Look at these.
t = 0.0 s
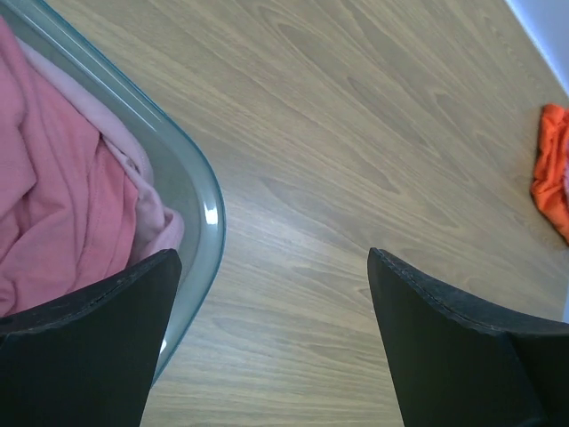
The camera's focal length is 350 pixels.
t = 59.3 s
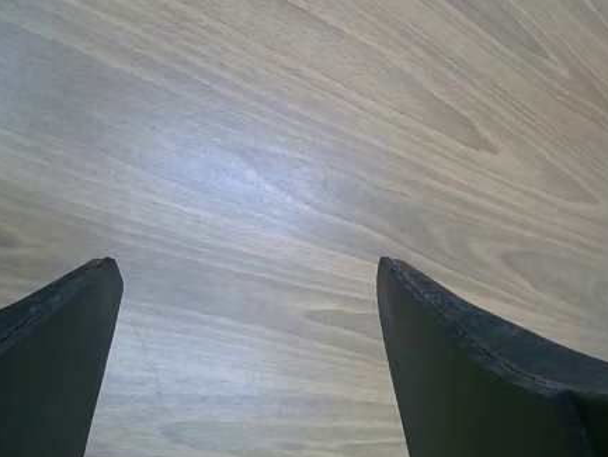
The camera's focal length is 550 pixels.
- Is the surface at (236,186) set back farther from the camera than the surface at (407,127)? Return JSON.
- {"value": false}
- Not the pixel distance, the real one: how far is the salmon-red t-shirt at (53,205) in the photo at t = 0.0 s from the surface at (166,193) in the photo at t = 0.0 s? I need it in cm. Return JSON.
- {"value_cm": 6.8}
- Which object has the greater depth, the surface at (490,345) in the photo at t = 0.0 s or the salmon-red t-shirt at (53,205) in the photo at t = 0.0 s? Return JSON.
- {"value": "salmon-red t-shirt at (53,205) in the photo at t = 0.0 s"}
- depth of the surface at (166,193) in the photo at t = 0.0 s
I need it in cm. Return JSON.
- {"value_cm": 23.8}
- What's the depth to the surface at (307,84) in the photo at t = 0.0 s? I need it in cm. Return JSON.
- {"value_cm": 35.1}
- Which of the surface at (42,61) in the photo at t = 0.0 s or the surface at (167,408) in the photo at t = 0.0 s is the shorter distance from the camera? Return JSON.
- {"value": "surface at (42,61) in the photo at t = 0.0 s"}
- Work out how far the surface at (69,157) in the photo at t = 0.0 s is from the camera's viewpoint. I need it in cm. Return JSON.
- {"value_cm": 19.1}
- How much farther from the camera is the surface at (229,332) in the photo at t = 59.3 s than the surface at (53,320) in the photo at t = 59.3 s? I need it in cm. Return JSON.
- {"value_cm": 16.6}
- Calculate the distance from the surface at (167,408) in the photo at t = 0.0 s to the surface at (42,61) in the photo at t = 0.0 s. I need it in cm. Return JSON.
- {"value_cm": 26.7}
